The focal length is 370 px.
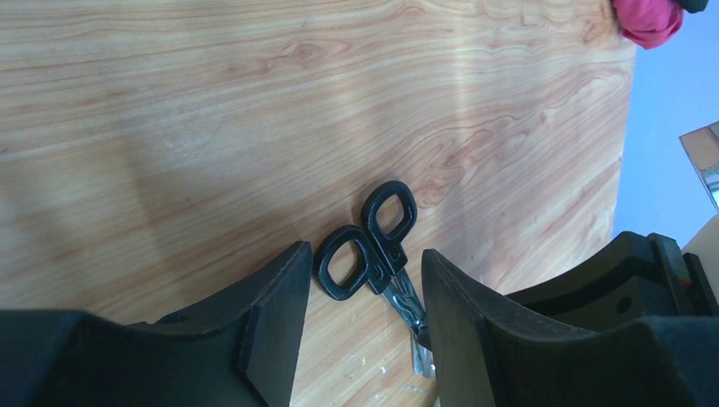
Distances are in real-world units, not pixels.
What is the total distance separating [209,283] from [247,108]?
6.2 centimetres

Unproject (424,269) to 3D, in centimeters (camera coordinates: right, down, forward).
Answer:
(2.2, 2.3, 13.8)

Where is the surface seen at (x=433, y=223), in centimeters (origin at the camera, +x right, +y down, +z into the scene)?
(4.0, 0.9, 21.5)

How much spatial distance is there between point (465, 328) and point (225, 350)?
0.166ft

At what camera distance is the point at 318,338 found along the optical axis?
0.169m

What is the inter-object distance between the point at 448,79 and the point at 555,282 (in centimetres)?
12.0

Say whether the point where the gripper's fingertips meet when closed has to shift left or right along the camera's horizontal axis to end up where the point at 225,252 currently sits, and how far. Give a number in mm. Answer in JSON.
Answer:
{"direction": "left", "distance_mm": 49}

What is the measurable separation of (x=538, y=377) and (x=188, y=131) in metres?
0.111

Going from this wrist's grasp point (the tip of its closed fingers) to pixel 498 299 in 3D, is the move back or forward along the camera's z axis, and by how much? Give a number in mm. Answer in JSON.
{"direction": "back", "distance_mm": 58}

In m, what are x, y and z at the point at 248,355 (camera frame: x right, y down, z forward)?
(-0.024, 0.030, 0.075)

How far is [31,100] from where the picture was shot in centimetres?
8.7

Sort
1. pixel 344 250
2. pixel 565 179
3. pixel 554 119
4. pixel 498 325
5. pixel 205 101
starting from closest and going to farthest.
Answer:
pixel 498 325, pixel 205 101, pixel 344 250, pixel 554 119, pixel 565 179

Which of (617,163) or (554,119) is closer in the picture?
(554,119)

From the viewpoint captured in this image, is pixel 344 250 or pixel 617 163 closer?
pixel 344 250

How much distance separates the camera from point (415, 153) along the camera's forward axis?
190 millimetres

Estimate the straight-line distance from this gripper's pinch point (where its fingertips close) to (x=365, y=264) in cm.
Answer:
2.7

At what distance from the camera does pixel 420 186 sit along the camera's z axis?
0.199 metres

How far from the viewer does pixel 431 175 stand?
0.667ft

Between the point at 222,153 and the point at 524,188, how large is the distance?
24.4 cm

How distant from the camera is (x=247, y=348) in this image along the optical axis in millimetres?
74

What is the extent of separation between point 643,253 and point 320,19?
6.44 inches

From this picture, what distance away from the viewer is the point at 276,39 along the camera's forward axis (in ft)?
0.416

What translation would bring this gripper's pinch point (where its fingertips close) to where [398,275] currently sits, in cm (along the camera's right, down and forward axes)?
(1.7, 1.7, 4.2)

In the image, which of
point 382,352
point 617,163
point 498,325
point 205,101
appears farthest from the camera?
point 617,163

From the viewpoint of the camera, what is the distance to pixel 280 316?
0.100 meters

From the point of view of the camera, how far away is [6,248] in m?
0.089

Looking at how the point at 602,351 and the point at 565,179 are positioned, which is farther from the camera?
the point at 565,179
